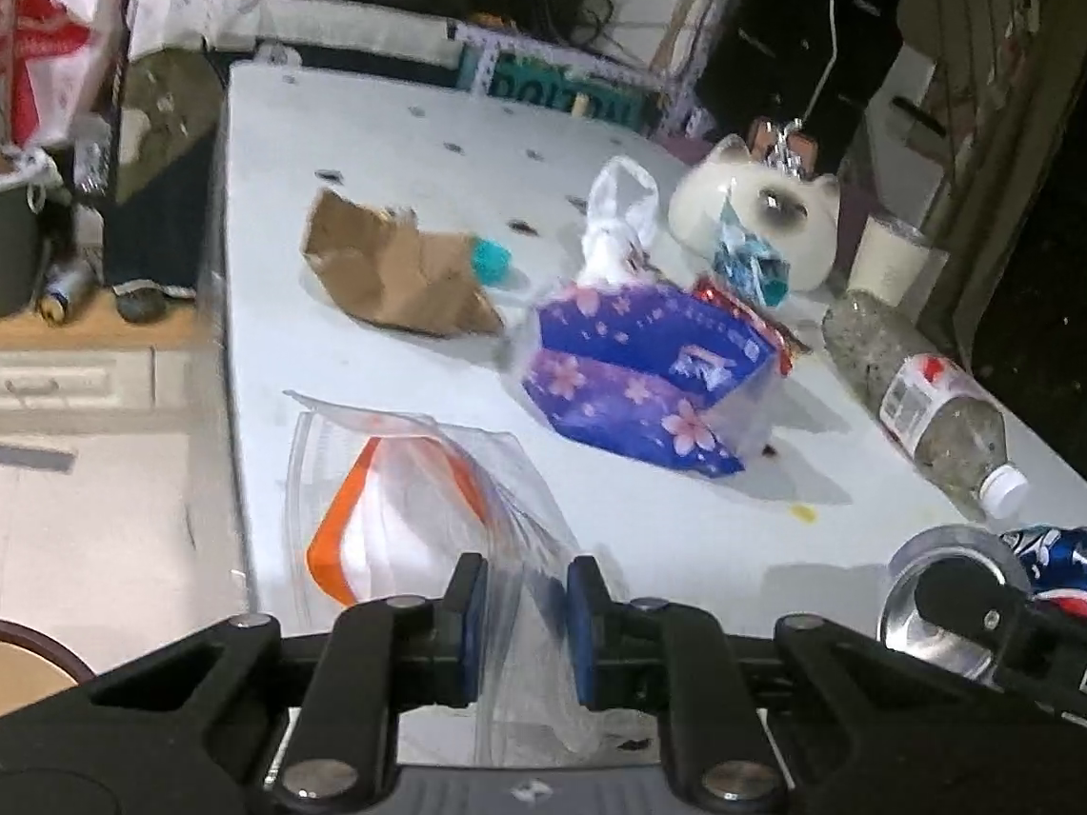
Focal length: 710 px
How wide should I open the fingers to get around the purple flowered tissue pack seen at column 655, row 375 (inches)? About 4 in
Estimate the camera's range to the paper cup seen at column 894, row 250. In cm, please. About 63 cm
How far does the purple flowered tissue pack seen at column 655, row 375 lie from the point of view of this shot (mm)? About 322 mm
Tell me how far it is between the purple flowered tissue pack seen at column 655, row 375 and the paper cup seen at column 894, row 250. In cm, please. About 45 cm
